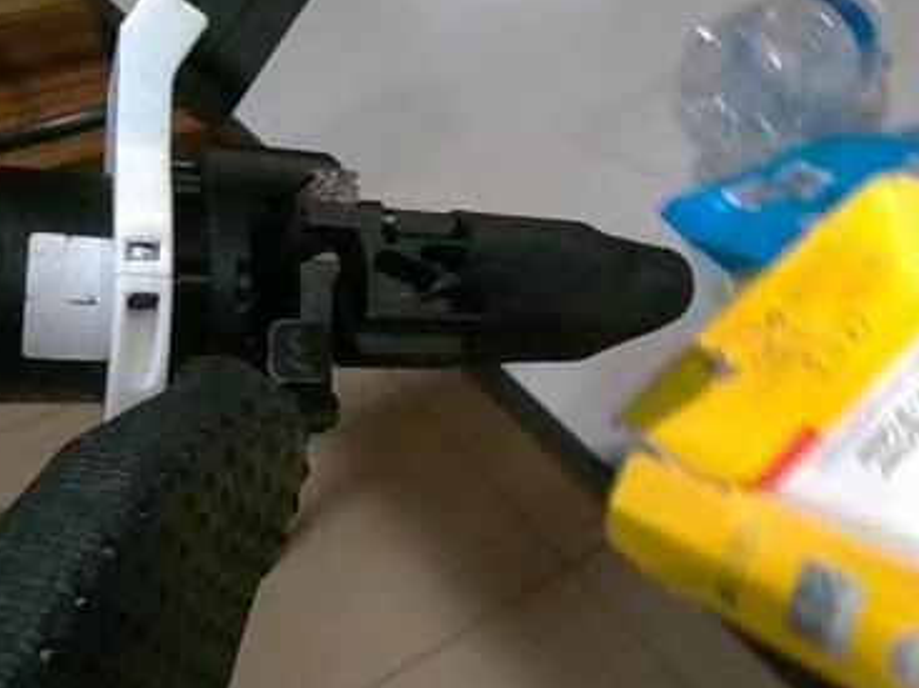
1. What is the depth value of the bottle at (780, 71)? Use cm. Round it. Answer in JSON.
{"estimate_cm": 34}
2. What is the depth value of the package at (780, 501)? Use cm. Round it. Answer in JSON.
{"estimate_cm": 21}
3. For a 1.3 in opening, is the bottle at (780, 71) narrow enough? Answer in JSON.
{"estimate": false}
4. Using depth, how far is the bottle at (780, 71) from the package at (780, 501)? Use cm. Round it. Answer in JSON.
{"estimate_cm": 18}
